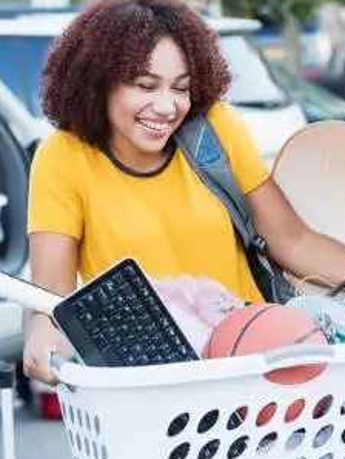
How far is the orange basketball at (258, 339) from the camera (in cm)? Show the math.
Edge pixels: (214, 328), (324, 367)
Real span ≈ 18.9 cm
Span in pixels = √((324 − 214)² + (367 − 328)²) = 117 px
Focal length ≈ 1440 px
Depth = focal length × real span / span in pixels = 1440 × 18.9 / 117 = 232.6 cm
